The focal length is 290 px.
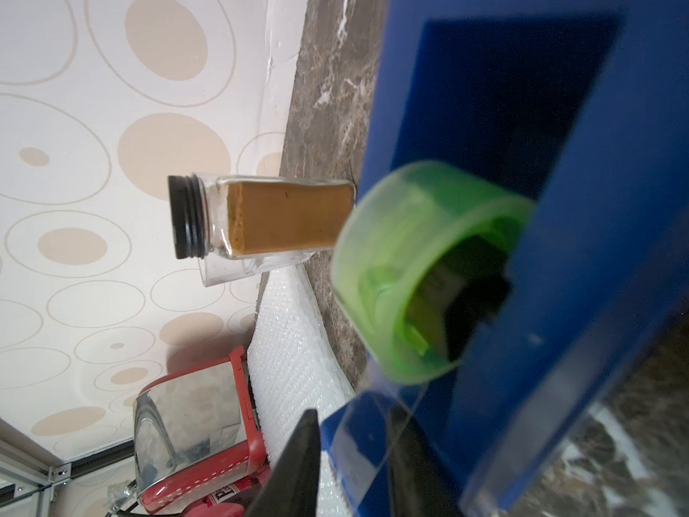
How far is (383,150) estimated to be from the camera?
0.063 meters

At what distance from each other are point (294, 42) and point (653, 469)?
1.119 ft

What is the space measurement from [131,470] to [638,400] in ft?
3.337

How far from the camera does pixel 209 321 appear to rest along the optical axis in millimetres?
558

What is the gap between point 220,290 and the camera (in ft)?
1.668

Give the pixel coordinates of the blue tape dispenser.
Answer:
[568,178]

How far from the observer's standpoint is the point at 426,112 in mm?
58

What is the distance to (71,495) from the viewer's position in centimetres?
68.7

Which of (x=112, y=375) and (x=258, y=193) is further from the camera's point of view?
(x=112, y=375)

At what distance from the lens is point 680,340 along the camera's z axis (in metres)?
0.071

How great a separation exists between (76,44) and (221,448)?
0.488 m

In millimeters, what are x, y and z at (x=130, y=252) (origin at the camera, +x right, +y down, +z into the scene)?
(-272, -8, 379)

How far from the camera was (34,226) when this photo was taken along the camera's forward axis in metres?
0.310

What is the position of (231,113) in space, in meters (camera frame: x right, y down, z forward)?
(-0.117, -0.141, 0.306)

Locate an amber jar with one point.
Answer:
[264, 218]

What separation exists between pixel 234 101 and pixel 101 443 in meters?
0.855

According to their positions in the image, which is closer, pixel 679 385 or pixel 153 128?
pixel 679 385

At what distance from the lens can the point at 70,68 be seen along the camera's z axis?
0.235 metres
